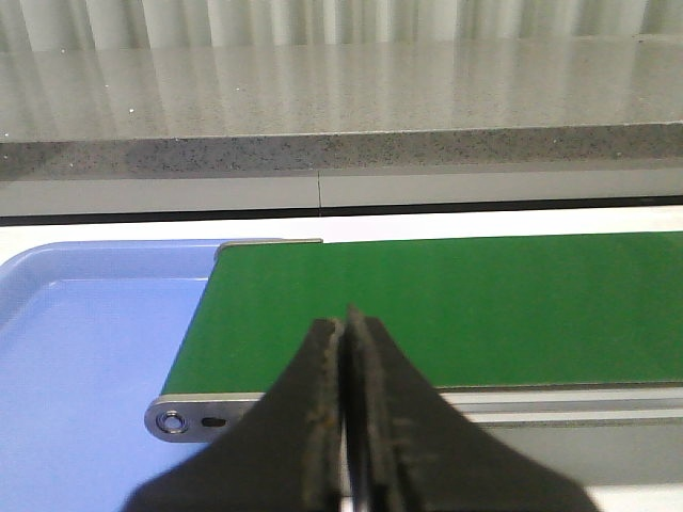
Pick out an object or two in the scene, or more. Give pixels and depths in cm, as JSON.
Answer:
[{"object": "blue tray", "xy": [86, 364], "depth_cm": 37.9}, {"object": "green conveyor belt", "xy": [448, 309], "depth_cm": 31.2}]

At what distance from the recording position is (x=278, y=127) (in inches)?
22.32

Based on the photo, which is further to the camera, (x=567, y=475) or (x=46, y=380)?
(x=46, y=380)

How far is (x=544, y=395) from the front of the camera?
0.256 meters

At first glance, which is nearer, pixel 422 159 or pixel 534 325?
pixel 534 325

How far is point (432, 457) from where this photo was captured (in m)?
0.065

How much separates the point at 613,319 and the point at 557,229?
0.231m

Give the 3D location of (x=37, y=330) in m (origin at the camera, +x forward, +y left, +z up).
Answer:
(0.416, 0.240, -0.077)

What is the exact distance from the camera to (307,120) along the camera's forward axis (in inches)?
23.08

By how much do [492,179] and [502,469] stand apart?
53.8cm

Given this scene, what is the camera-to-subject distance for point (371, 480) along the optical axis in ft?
0.249

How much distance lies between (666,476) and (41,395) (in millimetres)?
384

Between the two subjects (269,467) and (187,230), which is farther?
(187,230)

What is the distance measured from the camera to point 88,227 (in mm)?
581

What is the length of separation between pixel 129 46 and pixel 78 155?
1.784 feet

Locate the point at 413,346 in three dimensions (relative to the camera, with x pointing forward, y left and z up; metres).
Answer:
(0.286, -0.039, -0.062)

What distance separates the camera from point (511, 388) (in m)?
0.257

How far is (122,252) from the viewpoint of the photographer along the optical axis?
471 mm
